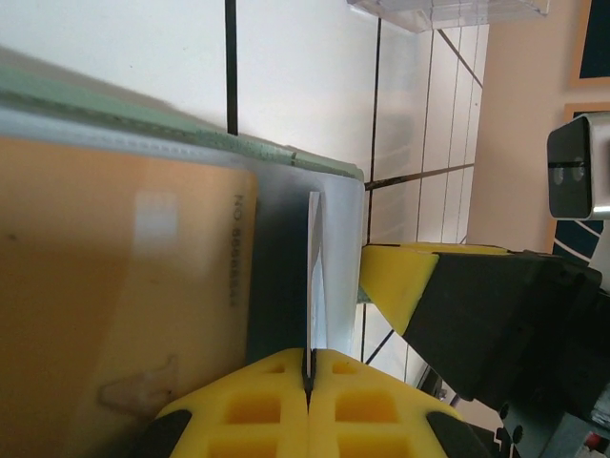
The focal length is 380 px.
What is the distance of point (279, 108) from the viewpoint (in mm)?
111

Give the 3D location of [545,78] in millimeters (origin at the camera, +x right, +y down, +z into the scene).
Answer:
(320, -201, 493)

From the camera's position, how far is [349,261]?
14.1 cm

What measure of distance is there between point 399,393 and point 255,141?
0.071m

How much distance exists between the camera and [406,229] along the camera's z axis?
250mm

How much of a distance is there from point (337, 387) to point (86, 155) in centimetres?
6.0

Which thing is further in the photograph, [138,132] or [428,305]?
[428,305]

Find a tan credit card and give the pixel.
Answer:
(123, 286)

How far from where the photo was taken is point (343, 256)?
137 millimetres

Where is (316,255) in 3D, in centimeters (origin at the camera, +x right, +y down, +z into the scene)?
(0.4, 0.8, 12.1)

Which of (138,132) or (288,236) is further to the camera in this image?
(288,236)

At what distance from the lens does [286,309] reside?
0.111 m

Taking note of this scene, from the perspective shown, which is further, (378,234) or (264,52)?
(378,234)

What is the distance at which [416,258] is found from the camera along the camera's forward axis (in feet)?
0.480

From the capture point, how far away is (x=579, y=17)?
46.9 cm

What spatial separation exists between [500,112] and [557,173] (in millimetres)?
412

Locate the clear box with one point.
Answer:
[448, 11]

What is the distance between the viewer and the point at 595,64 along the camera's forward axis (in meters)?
0.470

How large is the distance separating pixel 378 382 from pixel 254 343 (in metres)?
0.039
